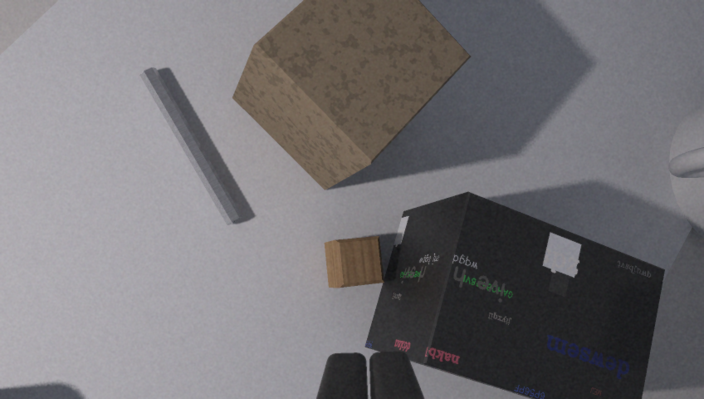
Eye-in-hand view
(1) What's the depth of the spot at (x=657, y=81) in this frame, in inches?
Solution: 14.1
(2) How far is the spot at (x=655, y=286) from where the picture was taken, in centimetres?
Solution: 25.5
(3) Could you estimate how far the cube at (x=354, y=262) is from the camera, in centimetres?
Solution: 26.5
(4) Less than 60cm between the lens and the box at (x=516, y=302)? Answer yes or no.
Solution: yes
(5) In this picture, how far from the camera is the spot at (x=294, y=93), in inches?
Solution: 8.9
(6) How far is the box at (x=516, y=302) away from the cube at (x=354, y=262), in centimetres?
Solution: 7.0
